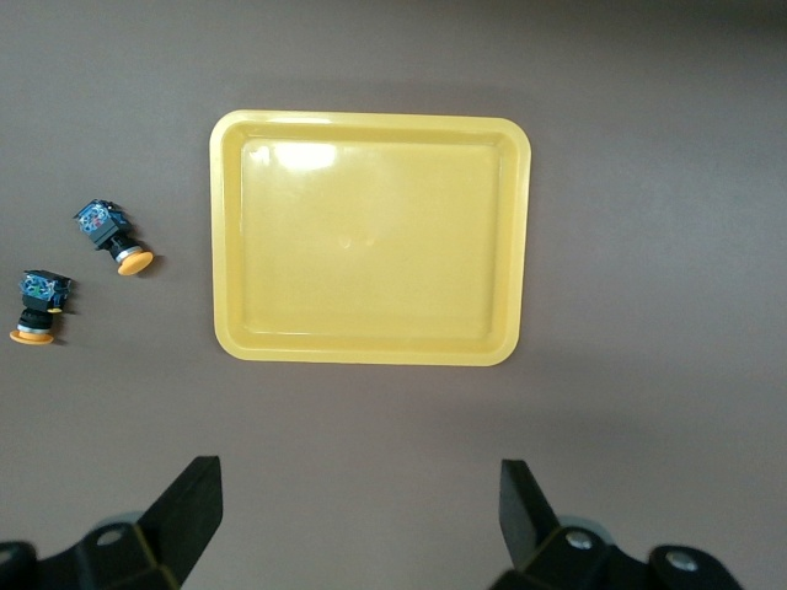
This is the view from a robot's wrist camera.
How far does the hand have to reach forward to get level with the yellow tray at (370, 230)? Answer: 38.1 cm ahead.
